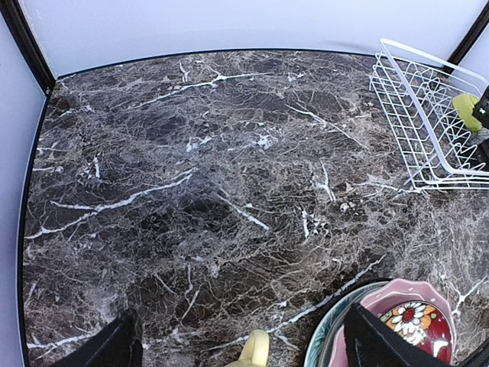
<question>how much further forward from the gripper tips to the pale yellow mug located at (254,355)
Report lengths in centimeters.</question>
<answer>5.6</answer>
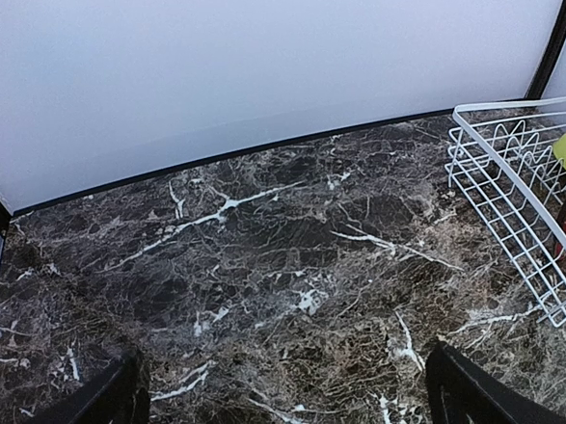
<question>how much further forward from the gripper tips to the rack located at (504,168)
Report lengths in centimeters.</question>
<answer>23.3</answer>
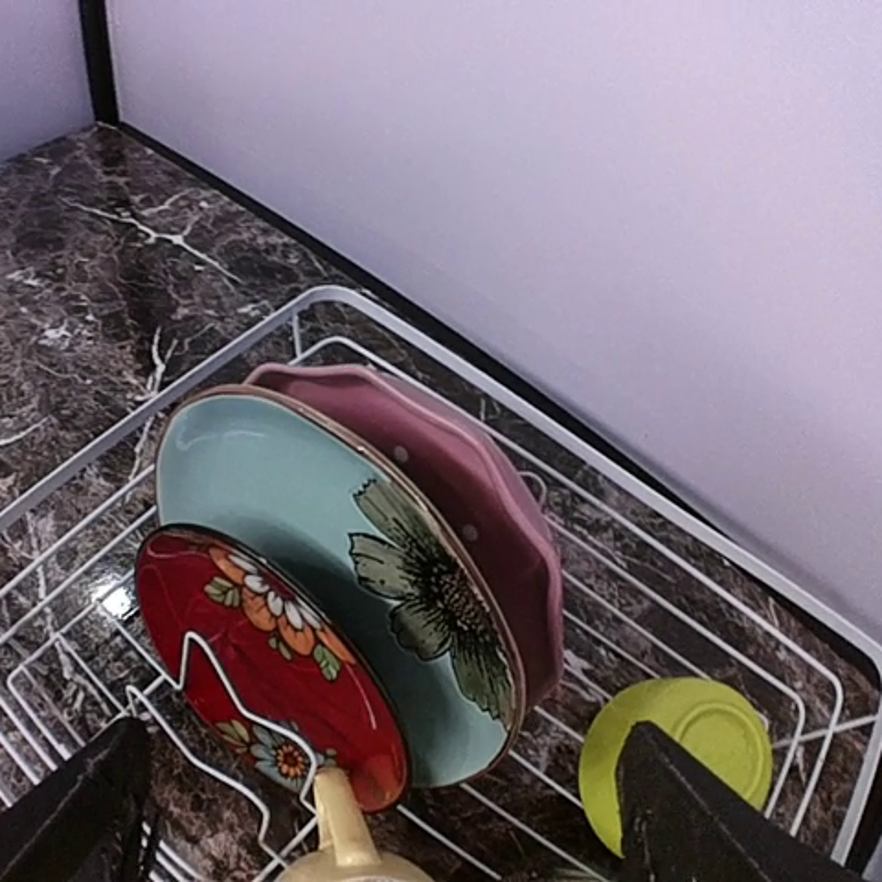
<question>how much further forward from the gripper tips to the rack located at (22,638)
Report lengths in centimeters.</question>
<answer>18.2</answer>
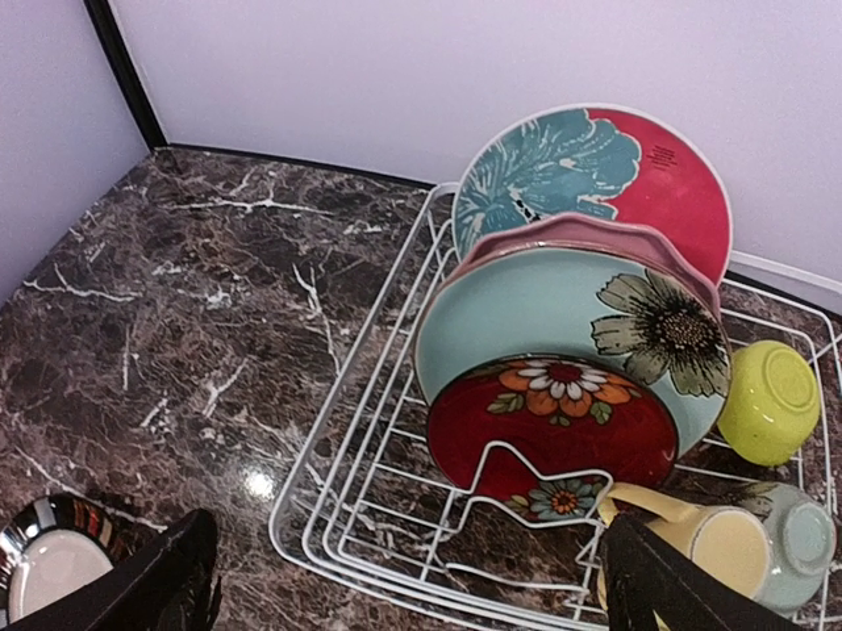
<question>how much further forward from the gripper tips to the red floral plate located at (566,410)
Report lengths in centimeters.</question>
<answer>13.7</answer>
